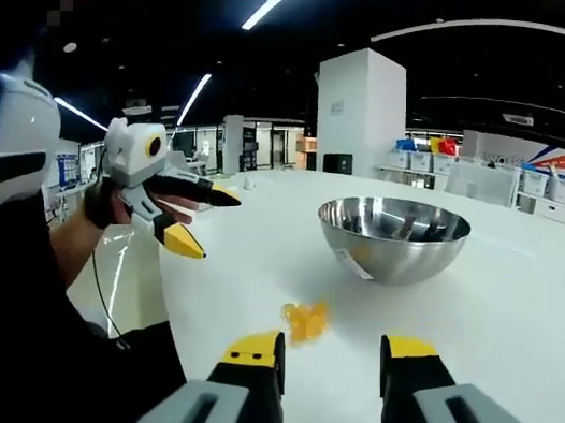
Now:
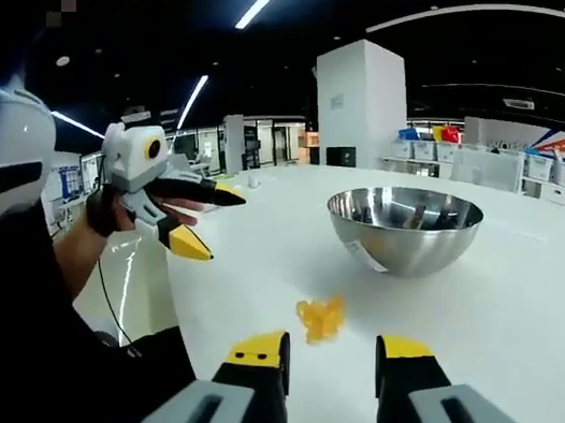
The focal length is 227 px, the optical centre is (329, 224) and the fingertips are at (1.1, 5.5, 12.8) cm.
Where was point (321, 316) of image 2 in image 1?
[305, 319]
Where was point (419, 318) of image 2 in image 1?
[402, 326]
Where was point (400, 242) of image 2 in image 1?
[386, 251]
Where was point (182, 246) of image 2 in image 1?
[176, 243]
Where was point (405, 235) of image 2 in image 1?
[391, 245]
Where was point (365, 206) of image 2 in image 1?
[356, 215]
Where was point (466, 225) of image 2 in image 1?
[453, 238]
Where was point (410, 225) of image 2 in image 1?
[399, 236]
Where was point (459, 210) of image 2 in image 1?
[447, 223]
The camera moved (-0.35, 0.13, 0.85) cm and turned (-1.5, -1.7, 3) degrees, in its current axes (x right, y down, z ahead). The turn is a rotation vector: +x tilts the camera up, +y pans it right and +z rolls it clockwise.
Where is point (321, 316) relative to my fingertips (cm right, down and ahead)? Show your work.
Same point in image 1: (305, 319)
Lens distortion: small
Without the rotation = (305, 319) rotated by (1.5, 1.7, -3) degrees = (317, 313)
Disparity in x = 317 - 321 = -4 px, too small to triangulate
Estimated depth: about 21.6 cm
Right of the camera: about -0.8 cm
Down from the camera: about 9.3 cm
Offset = (right, down, depth) - fingertips = (-0.8, 9.3, 21.6) - (1.1, 5.5, 12.8) = (-1.9, 3.8, 8.8) cm
Is that point where the fingertips would close? no
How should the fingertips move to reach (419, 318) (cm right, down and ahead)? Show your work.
Same point in image 1: (402, 326)
Lens distortion: too large to triangulate
Estimated depth: about 20.8 cm
Right of the camera: about 9.3 cm
Down from the camera: about 9.7 cm
Offset = (right, down, depth) - fingertips = (9.3, 9.7, 20.8) - (1.1, 5.5, 12.8) = (8.2, 4.2, 8.0) cm
Is that point where the fingertips would close? no
